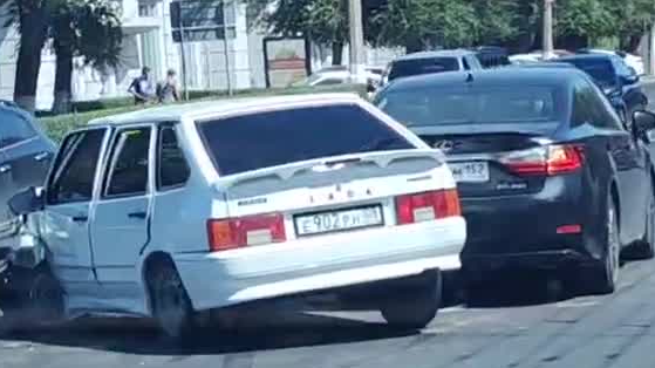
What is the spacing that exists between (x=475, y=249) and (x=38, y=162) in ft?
28.0

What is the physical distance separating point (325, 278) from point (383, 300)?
750 millimetres

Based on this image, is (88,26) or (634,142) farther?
(88,26)

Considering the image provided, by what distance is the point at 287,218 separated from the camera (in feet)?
40.1

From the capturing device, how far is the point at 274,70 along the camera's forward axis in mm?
66171

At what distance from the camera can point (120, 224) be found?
42.9 ft

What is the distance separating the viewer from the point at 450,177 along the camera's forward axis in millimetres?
12751

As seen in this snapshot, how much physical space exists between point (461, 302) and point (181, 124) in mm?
2877

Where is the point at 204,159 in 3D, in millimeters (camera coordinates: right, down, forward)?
(-728, -142, 12516)

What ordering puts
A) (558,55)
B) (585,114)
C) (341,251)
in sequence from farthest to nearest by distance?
(558,55) > (585,114) > (341,251)

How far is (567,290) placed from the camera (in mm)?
14790

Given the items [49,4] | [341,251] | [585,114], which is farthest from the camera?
[49,4]

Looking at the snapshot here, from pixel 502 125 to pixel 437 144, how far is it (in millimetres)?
523

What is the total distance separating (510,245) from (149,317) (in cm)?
243

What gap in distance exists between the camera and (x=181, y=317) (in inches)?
499

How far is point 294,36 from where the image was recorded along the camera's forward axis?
64.7 m

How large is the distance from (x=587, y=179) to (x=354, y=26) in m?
31.4

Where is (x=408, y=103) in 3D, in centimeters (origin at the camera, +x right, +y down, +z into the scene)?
(57, -56, 1477)

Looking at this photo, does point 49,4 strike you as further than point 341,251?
Yes

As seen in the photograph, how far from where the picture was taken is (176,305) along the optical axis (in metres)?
12.7

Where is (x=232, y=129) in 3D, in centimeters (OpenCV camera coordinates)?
(-58, -33, 1285)

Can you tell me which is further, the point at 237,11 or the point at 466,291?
the point at 237,11

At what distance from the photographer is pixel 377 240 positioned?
1235 cm
